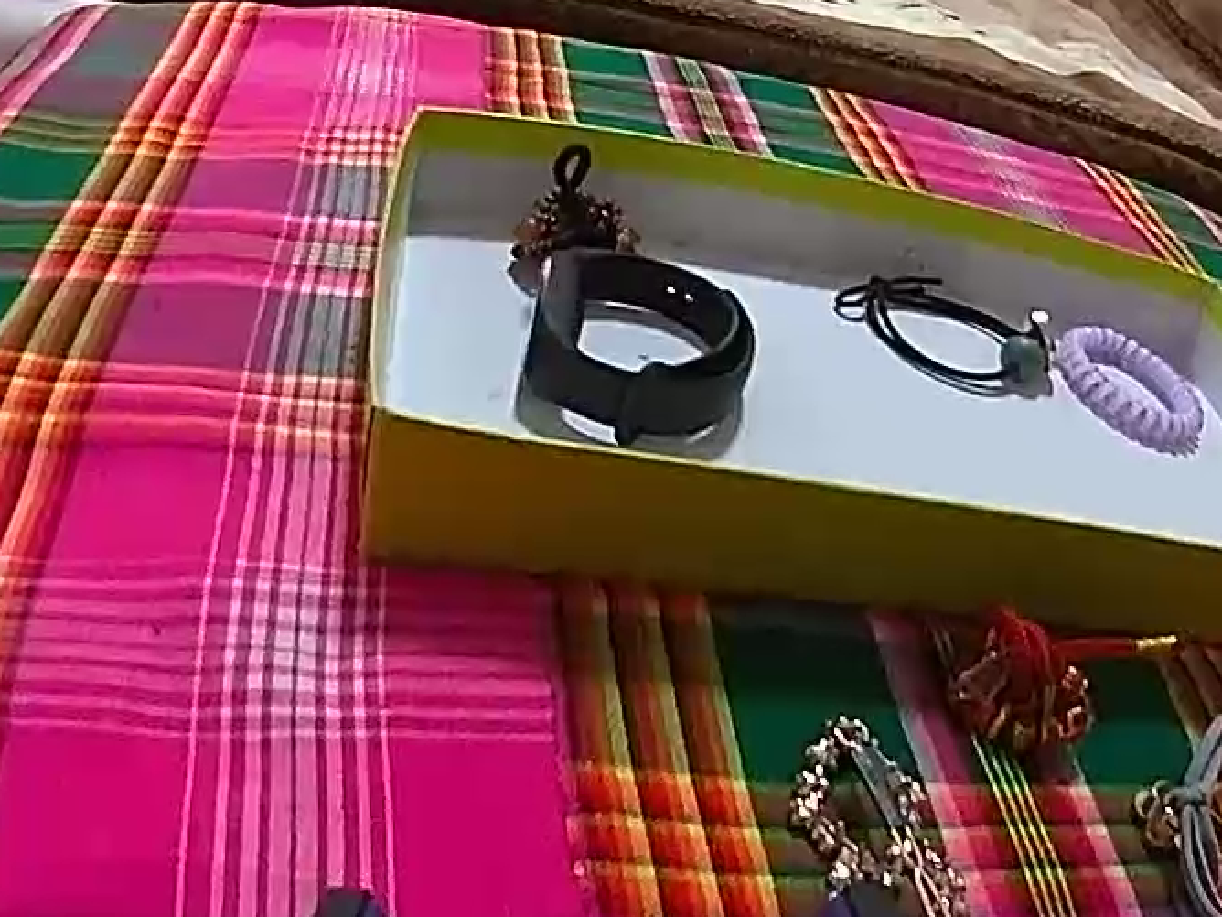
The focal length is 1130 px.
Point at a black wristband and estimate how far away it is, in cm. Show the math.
Position in the image: (641, 401)
Endpoints: (532, 319), (744, 384)
Span in pixels = √((744 - 532)² + (384 - 319)²) = 222 px
Physical span ≈ 5.0 cm
Distance from the camera = focal length × physical span / span in pixels = 1130 × 5.0 / 222 = 25.5 cm
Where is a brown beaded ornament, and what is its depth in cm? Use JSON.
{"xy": [571, 220], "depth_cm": 28.1}
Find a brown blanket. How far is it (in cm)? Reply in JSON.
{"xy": [1049, 4], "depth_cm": 117.9}
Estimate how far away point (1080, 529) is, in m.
0.21
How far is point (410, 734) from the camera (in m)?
0.18
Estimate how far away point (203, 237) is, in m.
0.28
